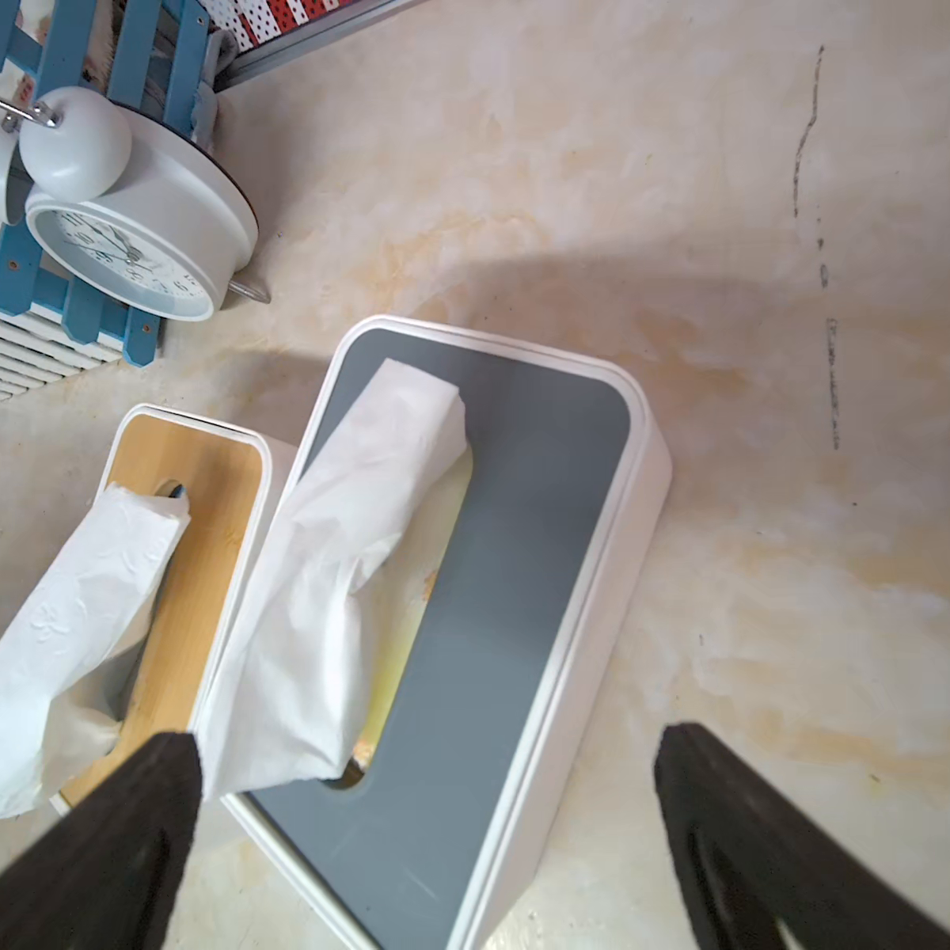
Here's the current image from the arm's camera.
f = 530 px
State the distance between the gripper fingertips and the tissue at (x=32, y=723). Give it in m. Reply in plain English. My estimate: 0.160 m.
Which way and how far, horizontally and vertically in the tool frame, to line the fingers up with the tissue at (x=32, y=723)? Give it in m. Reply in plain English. You'd move 0.132 m to the left and 0.065 m down.
